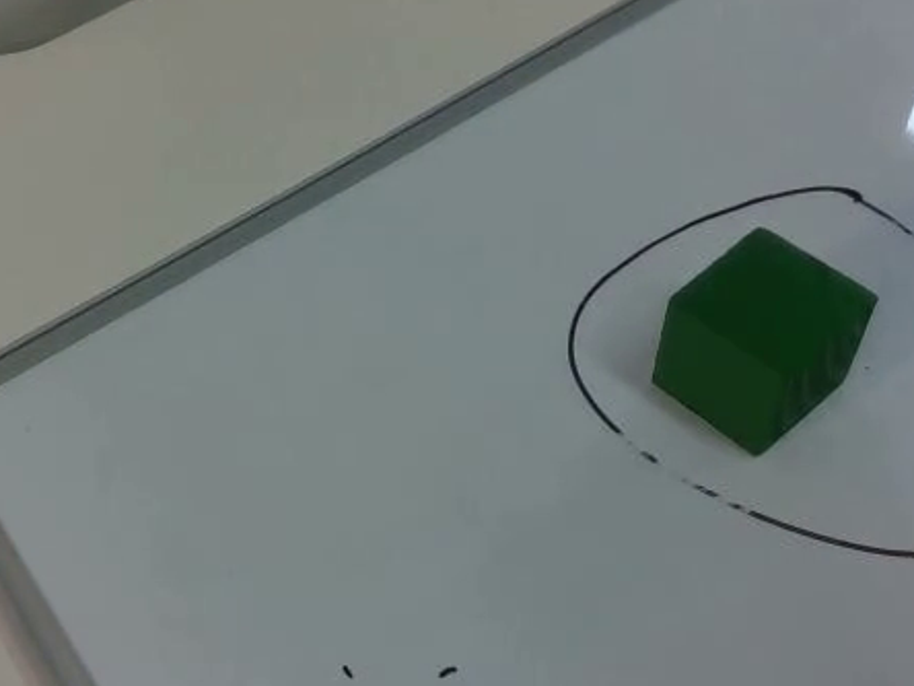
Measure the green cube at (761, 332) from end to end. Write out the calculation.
True size ≈ 6.8 cm
Edge pixels: (700, 417), (817, 257)
Apparent size = √((817 − 700)² + (417 − 257)²) = 198 px
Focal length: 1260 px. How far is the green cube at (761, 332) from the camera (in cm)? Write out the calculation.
Depth = focal length × true size ÷ apparent size = 1260 × 6.8 ÷ 198 = 43.3 cm
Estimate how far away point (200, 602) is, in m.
0.46
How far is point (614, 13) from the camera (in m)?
0.61
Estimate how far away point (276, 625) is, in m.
0.45
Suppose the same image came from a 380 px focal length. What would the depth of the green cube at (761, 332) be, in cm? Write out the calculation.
Depth = focal length × true size ÷ apparent size = 380 × 6.8 ÷ 198 = 13.1 cm
